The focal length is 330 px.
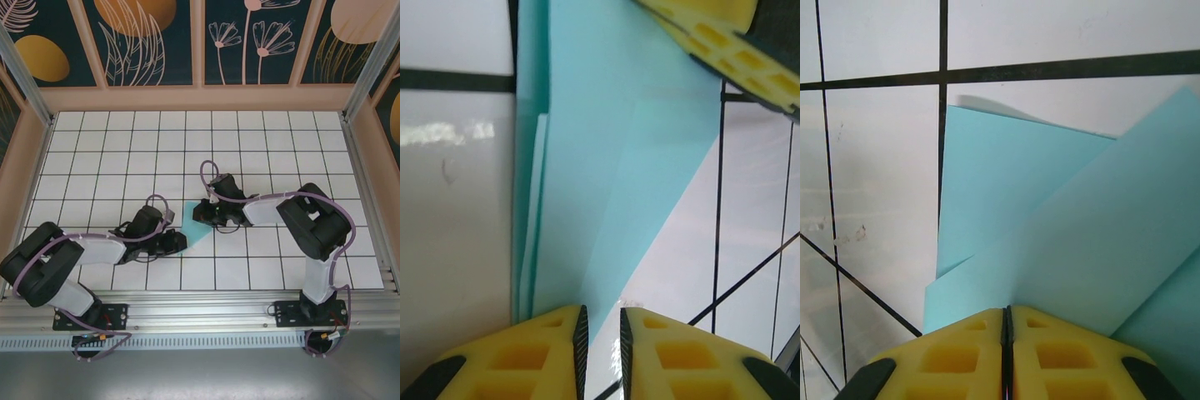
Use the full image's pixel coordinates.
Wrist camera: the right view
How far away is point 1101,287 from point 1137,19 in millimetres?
55

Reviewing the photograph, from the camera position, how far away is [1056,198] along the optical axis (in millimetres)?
79

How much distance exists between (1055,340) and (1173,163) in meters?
0.043

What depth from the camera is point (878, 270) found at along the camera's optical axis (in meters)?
0.153

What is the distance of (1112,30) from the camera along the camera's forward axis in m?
0.065

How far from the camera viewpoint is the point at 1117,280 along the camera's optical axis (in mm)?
71

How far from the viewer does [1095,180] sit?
72 mm

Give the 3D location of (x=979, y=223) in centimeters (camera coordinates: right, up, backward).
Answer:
(-0.6, -0.7, -10.0)

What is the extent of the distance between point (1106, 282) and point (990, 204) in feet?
0.126

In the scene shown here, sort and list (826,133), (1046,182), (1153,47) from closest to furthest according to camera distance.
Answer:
(1153,47) < (1046,182) < (826,133)

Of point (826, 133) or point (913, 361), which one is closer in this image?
point (913, 361)

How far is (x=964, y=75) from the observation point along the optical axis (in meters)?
0.095

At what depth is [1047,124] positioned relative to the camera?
78 millimetres

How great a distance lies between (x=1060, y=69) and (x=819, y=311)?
236 millimetres

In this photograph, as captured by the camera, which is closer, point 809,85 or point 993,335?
point 993,335

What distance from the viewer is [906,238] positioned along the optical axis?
131 millimetres

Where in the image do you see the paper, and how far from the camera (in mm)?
[1110, 209], 70 mm

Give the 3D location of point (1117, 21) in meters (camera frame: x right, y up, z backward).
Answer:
(0.023, 0.035, -0.064)
